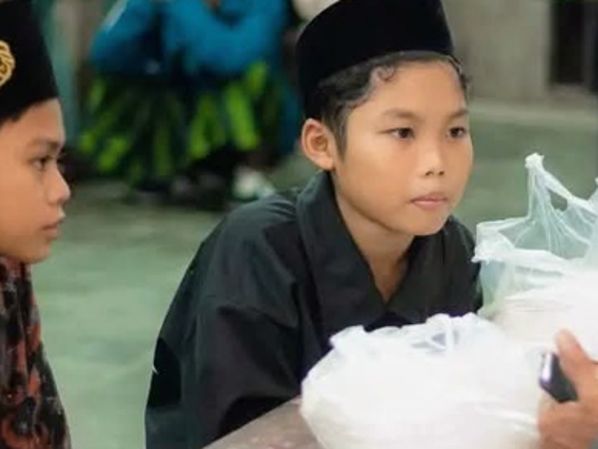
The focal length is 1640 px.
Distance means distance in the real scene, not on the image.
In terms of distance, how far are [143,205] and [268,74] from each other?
72cm

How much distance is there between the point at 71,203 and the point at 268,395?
4.56 metres

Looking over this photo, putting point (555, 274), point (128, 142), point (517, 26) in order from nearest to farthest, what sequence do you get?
point (555, 274) → point (128, 142) → point (517, 26)

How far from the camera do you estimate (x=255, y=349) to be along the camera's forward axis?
2051mm

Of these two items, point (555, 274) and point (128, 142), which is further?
point (128, 142)

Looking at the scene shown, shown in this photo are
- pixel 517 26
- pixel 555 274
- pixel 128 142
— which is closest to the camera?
pixel 555 274

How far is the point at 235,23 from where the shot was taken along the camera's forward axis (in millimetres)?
6382

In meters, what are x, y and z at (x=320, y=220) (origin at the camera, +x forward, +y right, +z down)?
(2.19, 0.03, -0.01)

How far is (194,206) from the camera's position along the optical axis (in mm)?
6528

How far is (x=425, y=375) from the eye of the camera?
159 cm

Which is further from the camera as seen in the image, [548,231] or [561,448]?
[548,231]

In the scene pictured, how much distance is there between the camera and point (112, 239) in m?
5.92

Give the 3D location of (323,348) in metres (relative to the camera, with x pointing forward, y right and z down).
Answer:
(2.13, 0.03, 0.16)

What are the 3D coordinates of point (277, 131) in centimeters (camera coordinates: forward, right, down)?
(669, -9, -38)

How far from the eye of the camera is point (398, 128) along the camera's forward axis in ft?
7.05

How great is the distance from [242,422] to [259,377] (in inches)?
2.3

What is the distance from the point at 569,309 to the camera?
1.97m

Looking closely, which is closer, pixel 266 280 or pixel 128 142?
pixel 266 280

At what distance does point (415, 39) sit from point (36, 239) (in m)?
0.57

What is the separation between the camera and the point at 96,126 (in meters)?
6.55

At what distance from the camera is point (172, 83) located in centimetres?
643

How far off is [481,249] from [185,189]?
473cm

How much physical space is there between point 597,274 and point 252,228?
459mm
